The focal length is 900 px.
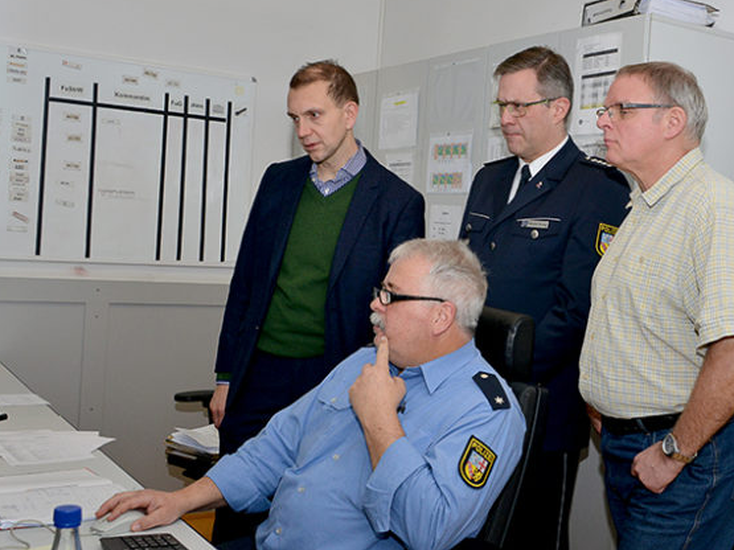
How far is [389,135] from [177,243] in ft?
3.37

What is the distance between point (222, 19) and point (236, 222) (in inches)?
34.9

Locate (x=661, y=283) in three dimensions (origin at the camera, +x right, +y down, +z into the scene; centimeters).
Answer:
(64, 2, 192)

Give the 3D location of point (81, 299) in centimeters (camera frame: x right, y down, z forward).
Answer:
(-113, 10, 363)

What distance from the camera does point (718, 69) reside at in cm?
255

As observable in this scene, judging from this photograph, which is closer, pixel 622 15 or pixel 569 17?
pixel 622 15

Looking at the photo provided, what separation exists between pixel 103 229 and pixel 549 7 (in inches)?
78.4

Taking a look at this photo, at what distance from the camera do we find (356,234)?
8.36 ft

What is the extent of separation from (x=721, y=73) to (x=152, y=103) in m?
2.30

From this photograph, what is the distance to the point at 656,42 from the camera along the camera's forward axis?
8.04ft

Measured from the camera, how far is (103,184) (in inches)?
147

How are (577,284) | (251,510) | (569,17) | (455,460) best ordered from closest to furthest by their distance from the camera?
(455,460), (251,510), (577,284), (569,17)

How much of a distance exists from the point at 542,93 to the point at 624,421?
0.94m

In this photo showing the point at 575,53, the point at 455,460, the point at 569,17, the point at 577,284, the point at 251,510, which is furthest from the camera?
the point at 569,17

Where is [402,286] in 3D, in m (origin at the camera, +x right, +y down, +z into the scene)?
(0.07, 0.02, 1.77)

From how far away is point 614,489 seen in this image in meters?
2.07

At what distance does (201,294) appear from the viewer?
386 centimetres

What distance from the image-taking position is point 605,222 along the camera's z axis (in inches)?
92.2

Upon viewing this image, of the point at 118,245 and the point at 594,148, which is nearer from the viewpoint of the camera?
the point at 594,148

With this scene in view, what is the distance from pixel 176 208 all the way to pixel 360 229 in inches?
61.8

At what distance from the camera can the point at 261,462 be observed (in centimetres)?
193

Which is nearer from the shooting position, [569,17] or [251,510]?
[251,510]

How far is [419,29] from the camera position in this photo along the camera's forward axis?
416cm
